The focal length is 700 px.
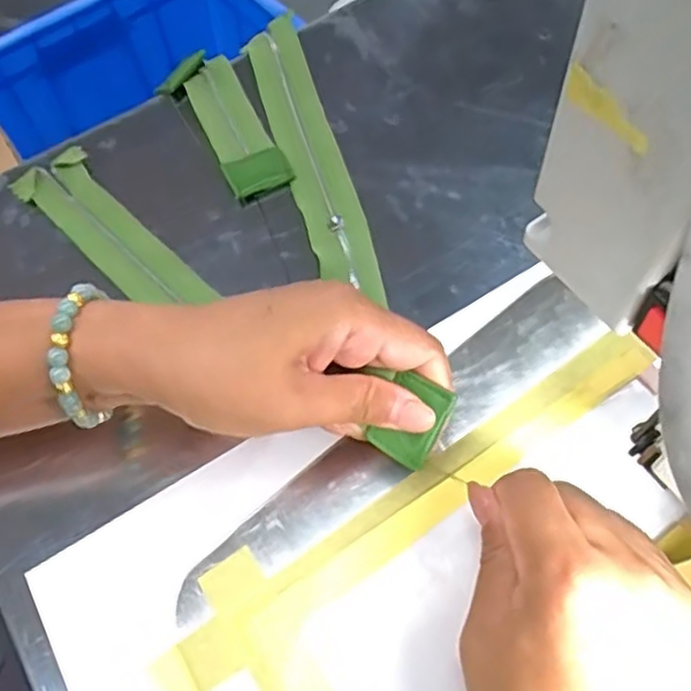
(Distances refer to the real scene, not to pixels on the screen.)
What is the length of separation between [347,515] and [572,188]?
0.174m

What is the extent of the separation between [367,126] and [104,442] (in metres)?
0.232

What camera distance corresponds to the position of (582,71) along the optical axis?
0.508ft

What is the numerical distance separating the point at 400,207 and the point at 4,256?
21.4 centimetres

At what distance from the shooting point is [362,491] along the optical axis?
304 millimetres

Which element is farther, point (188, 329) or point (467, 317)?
point (467, 317)

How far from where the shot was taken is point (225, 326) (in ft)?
0.870

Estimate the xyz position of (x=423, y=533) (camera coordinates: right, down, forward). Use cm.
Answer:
(3.3, 7.9, 29.5)

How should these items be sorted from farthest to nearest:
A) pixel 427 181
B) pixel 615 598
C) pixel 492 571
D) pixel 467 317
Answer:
pixel 427 181 → pixel 467 317 → pixel 492 571 → pixel 615 598

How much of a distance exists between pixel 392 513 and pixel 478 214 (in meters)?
0.167

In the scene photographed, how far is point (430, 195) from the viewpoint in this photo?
1.250ft

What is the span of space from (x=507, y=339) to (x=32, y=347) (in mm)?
207

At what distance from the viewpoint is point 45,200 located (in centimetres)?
39.8

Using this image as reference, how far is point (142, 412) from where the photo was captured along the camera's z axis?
34.6cm

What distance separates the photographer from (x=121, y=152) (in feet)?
1.375

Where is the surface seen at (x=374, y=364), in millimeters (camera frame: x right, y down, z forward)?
(12, 8, 287)

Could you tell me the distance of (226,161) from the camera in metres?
0.396

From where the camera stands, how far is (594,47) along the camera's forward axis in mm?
148

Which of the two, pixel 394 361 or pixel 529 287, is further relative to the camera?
pixel 529 287

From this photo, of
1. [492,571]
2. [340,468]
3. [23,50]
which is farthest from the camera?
[23,50]

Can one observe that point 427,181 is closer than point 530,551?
No

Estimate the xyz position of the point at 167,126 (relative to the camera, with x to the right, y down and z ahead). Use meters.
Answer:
(-0.106, -0.131, 0.419)

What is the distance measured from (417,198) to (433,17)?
15.0cm
